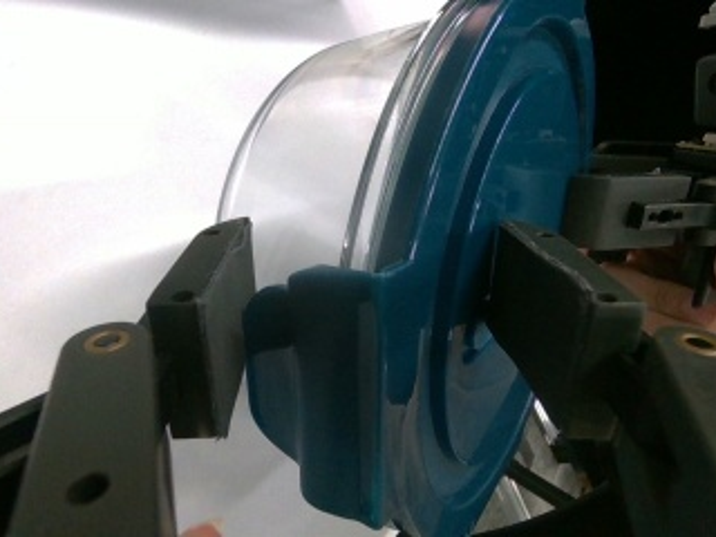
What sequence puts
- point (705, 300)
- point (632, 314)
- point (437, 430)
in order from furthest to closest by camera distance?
1. point (705, 300)
2. point (437, 430)
3. point (632, 314)

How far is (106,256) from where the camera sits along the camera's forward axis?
0.531 feet

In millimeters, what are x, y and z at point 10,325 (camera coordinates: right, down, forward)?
(-99, 16, 135)

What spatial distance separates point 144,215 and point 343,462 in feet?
0.42

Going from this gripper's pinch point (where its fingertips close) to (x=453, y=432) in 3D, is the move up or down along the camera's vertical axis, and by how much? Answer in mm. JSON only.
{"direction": "down", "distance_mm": 46}

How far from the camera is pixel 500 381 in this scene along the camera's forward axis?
156 millimetres

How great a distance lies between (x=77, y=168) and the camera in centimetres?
16.5

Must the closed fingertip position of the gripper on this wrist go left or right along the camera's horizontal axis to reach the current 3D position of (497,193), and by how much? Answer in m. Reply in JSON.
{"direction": "right", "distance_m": 0.032}

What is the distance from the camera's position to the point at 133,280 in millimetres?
166

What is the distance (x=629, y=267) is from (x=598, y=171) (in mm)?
65

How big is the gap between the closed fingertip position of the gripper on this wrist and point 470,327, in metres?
0.03

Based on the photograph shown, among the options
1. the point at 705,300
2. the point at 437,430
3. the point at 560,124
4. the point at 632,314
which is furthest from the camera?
the point at 705,300

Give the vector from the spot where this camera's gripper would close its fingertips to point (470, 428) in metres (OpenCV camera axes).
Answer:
(0.031, 0.051, 0.033)

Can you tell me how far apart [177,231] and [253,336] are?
0.337ft

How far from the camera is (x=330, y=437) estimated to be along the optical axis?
9.0 cm

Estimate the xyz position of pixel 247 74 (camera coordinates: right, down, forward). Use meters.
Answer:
(-0.057, -0.099, 0.247)

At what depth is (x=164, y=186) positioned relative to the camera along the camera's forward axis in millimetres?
189

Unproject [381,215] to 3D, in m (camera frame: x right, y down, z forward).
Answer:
(0.004, -0.010, 0.092)

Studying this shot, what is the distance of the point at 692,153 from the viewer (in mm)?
215

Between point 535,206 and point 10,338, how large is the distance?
158 millimetres

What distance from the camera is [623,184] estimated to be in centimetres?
15.5

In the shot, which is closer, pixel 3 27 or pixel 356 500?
pixel 356 500

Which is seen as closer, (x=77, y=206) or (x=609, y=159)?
(x=77, y=206)

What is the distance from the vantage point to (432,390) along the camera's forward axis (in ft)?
0.35

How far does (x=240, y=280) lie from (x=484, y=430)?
0.320 ft

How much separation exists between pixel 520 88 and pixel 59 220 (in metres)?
0.14

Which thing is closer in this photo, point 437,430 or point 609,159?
point 437,430
